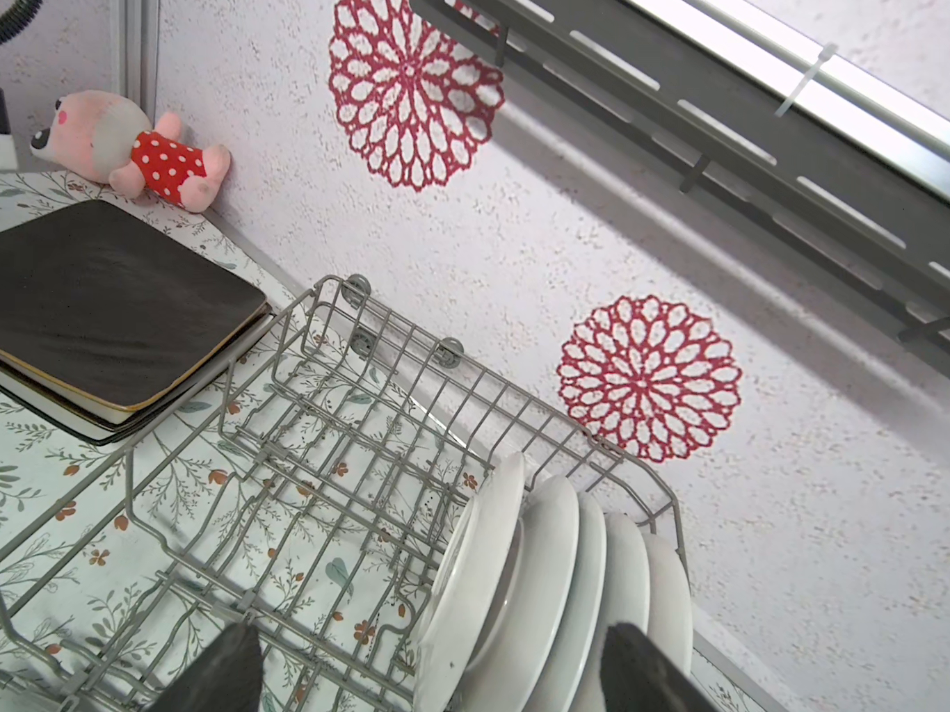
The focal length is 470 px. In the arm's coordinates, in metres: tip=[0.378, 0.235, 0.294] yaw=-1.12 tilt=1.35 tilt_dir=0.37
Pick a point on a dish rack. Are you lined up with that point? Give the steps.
Dish rack: at (361, 427)
Where the gripper would land if lowered straight down: below the picture
Offset right in the picture ≈ 0.028 m
Offset up in the picture ≈ 0.314 m
Picture right, in the arm's axes = (cos(yaw), sin(yaw)) = (cos(-1.12), sin(-1.12)) = (0.436, -0.900)
Picture up, in the arm's axes = (-sin(yaw), cos(yaw)) = (0.900, 0.436)
Move = offset right × picture right + offset up × picture up = 0.028 × (0.436, -0.900) + 0.314 × (0.900, 0.436) = (0.295, 0.112) m
Goal = tip + move = (0.378, 0.235) + (0.295, 0.112) = (0.673, 0.347) m
Length of the move = √(0.295² + 0.112²) = 0.316 m
Lined up (within 0.02 m)? 0.316 ≥ 0.02, so no
